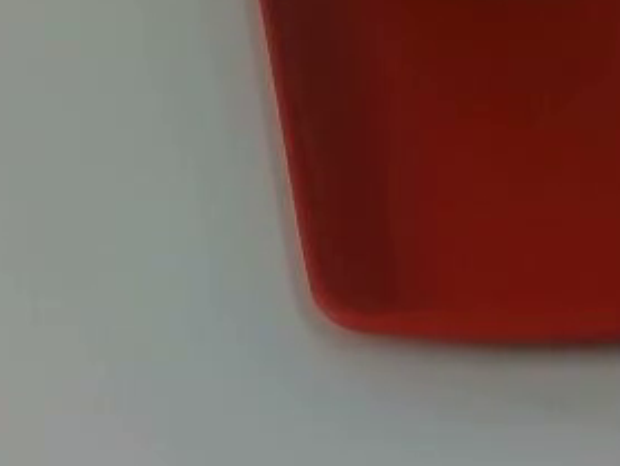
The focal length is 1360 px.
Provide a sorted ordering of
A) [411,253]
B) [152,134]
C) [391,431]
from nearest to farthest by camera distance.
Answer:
[391,431], [411,253], [152,134]

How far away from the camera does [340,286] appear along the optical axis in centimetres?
47.8

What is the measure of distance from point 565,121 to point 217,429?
188mm

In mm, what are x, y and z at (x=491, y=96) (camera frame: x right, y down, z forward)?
(72, -54, 543)

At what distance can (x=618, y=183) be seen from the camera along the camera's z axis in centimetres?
51.2

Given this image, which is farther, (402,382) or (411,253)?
(411,253)

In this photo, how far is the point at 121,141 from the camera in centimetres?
53.8

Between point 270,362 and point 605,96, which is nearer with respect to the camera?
point 270,362

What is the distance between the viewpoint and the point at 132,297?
48.9cm

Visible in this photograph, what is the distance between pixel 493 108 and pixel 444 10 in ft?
0.199

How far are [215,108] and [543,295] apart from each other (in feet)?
0.511

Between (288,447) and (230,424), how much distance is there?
0.069 ft

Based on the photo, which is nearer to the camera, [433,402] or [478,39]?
[433,402]

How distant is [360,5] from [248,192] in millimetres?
112

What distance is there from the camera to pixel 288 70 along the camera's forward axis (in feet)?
1.794

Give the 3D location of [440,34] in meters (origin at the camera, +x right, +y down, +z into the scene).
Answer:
(0.054, -0.083, 0.568)

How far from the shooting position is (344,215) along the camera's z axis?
50.4 centimetres

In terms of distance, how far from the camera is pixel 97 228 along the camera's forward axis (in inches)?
20.05

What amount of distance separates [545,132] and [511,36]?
5.6 cm

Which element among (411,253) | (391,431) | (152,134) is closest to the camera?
(391,431)

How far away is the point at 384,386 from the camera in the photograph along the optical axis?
461 mm

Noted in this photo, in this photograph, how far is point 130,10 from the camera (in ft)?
1.926

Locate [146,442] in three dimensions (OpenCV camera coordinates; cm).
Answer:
(-5.4, 6.9, 45.1)
